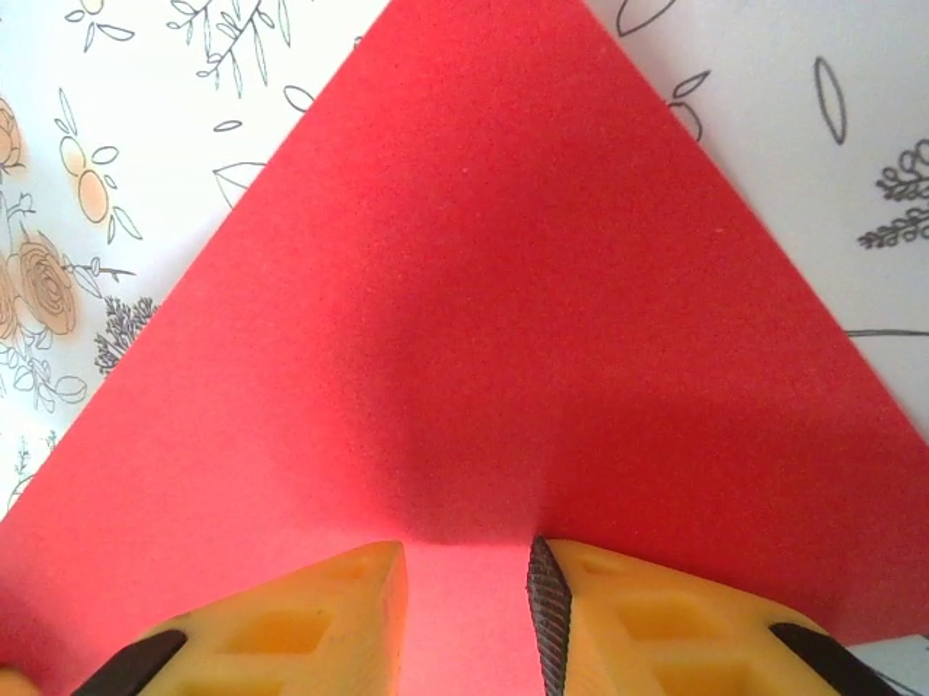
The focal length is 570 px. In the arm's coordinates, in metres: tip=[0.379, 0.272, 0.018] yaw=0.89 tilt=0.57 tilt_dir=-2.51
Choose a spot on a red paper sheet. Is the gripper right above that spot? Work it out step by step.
Red paper sheet: pixel (488, 318)
Spot straight below the gripper: (482, 556)
Offset right in the picture ≈ 0.002 m
Offset up in the picture ≈ 0.042 m
Picture right, in the arm's axes = (cos(yaw), sin(yaw)) = (cos(0.89), sin(0.89)) = (0.629, 0.777)
Picture up, in the arm's axes = (-sin(yaw), cos(yaw)) = (-0.777, 0.629)
Move = offset right × picture right + offset up × picture up = 0.002 × (0.629, 0.777) + 0.042 × (-0.777, 0.629) = (-0.031, 0.028) m
Target = tip + move = (0.379, 0.272) + (-0.031, 0.028) = (0.348, 0.300) m
Distance to move = √((-0.031)² + 0.028²) = 0.042 m
Lined up (within 0.02 m)? 0.042 ≥ 0.02, so no
